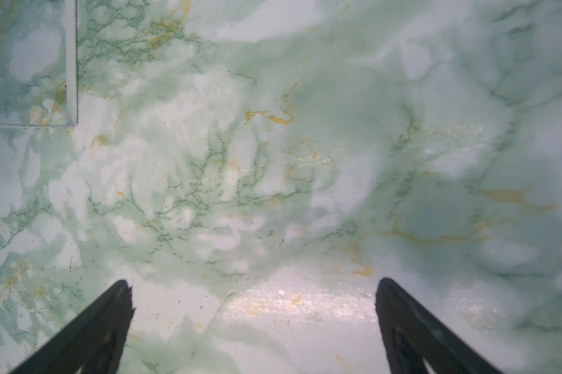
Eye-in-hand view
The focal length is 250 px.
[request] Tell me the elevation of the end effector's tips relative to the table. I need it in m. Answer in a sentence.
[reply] I'd estimate 0.045 m.
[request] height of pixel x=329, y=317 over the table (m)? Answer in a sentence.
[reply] It's 0.000 m up.
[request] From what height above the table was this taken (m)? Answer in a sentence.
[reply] The camera is at 0.127 m.
